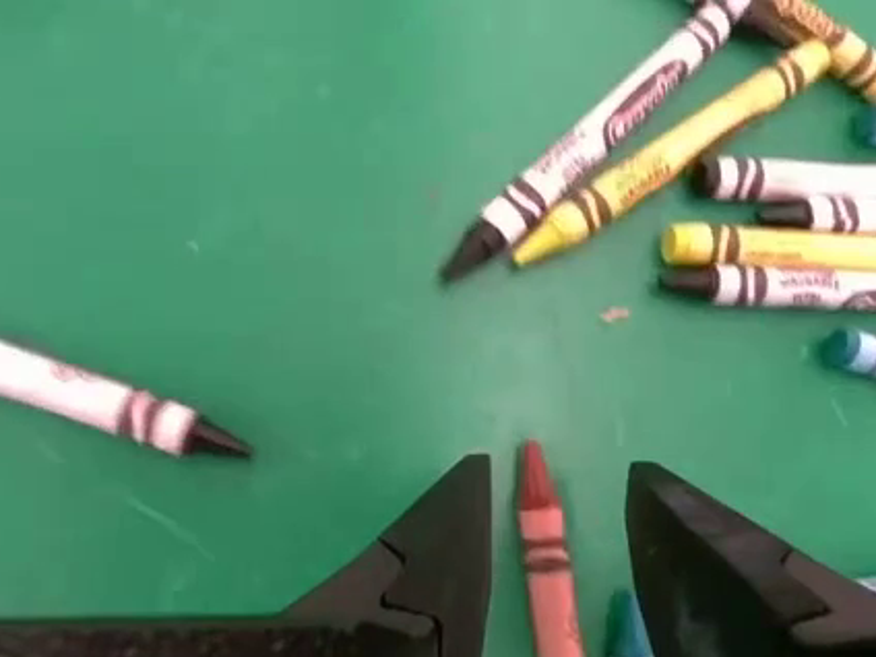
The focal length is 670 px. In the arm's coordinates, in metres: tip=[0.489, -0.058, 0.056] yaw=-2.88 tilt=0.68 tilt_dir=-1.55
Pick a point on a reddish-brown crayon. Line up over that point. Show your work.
Reddish-brown crayon: pixel (546, 558)
Where the gripper would land: (542, 500)
Error right in the picture ≈ 0.001 m
Error up in the picture ≈ -0.011 m
Picture right, in the arm's axes = (cos(yaw), sin(yaw)) = (cos(-2.88), sin(-2.88)) = (-0.966, -0.259)
Picture up, in the arm's axes = (-sin(yaw), cos(yaw)) = (0.259, -0.966)
Move = error right · picture right + error up · picture up = 0.001 · (-0.966, -0.259) + (-0.011) · (0.259, -0.966) = (-0.004, 0.010) m
Target = tip + move = (0.489, -0.058) + (-0.004, 0.010) = (0.485, -0.048) m
Length of the move = √((-0.004)² + 0.010²) = 0.011 m
Already lined up (within 0.02 m)? 0.011 < 0.02, so yes
